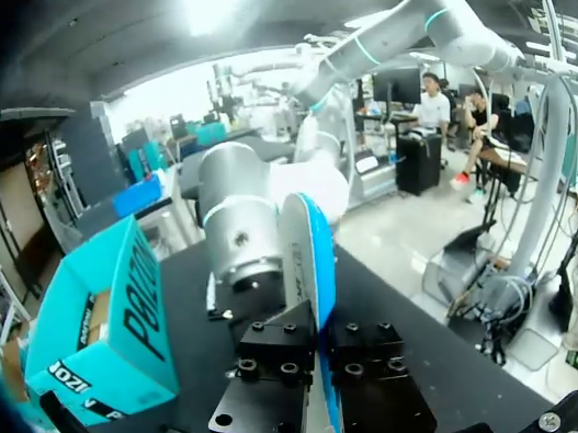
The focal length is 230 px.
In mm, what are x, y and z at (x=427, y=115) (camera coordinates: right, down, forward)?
(1441, -1108, 1998)

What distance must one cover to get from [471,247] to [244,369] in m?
1.185

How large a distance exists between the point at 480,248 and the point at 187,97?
5391mm

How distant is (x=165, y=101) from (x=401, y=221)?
5051 millimetres

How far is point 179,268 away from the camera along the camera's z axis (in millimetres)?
527

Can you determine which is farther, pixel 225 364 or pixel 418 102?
pixel 418 102

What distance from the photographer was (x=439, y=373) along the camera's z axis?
0.657 ft

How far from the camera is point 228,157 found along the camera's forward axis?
0.304 meters

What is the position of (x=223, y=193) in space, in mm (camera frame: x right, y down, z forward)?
(-83, -29, 282)

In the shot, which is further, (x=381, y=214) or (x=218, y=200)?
(x=381, y=214)

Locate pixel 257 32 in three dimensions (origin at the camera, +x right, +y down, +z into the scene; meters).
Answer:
(-0.846, -3.936, 3.801)

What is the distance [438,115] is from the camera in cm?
195.1

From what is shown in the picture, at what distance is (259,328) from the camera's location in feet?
0.275

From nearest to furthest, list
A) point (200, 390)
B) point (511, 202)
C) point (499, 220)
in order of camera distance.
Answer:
point (200, 390) → point (499, 220) → point (511, 202)

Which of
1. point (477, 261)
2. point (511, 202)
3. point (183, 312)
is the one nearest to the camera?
point (183, 312)

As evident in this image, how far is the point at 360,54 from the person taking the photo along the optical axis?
40.5 centimetres

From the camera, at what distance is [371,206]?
1.935 metres

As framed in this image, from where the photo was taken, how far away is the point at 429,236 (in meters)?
1.446

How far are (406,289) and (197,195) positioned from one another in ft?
3.980

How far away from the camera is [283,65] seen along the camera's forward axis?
1.169 metres

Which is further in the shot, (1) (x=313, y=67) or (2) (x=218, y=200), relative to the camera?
(1) (x=313, y=67)

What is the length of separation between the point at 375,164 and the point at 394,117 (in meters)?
0.517

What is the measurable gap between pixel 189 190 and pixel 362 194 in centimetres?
136.1
